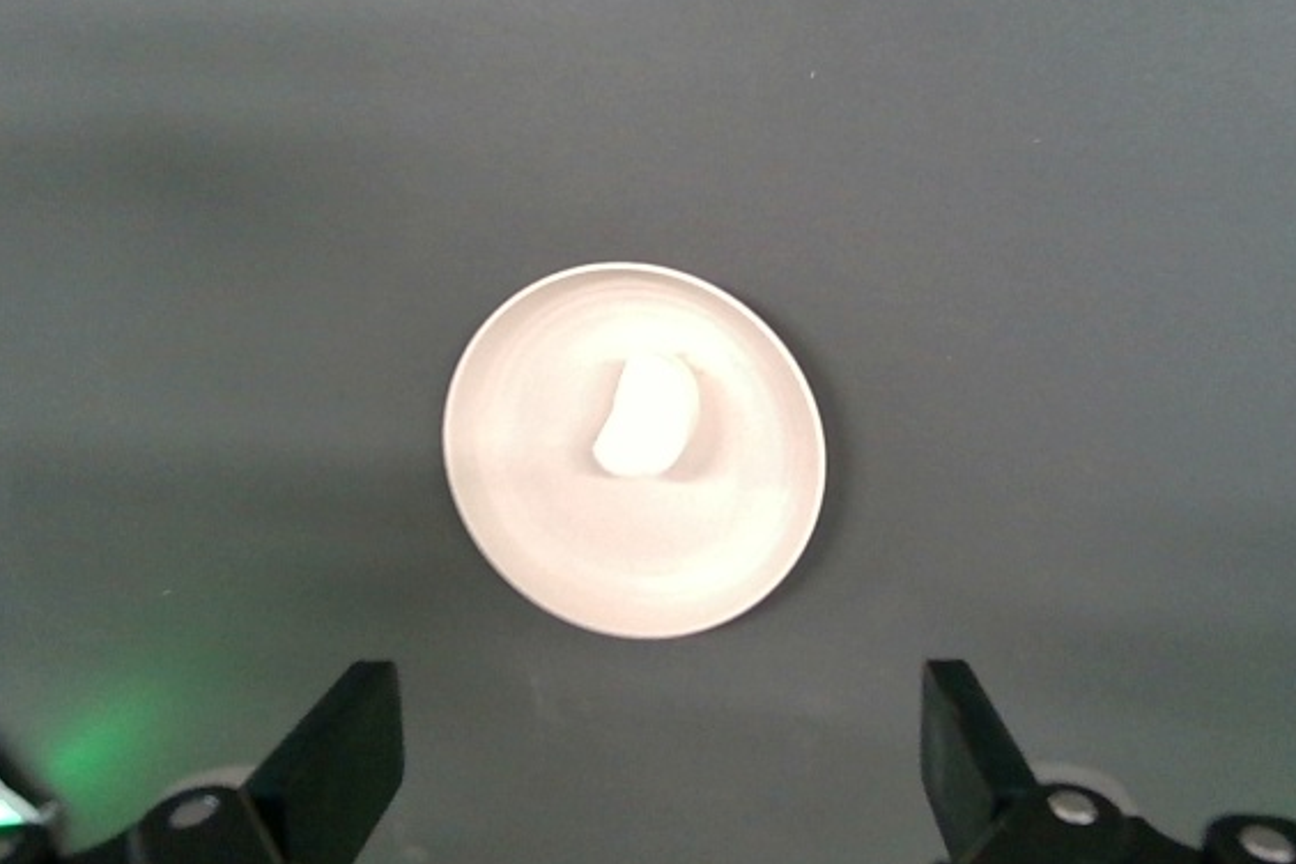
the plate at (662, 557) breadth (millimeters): 201
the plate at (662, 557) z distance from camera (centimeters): 48
